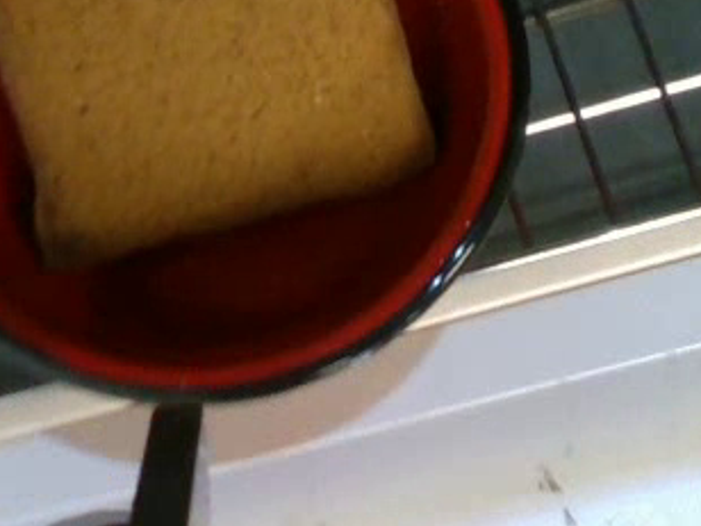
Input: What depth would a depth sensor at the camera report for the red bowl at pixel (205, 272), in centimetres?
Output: 36.6
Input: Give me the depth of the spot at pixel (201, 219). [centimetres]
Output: 35.2
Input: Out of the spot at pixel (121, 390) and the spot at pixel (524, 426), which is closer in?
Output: spot at pixel (121, 390)
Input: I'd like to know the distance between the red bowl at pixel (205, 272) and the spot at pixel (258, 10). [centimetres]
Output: 7.3
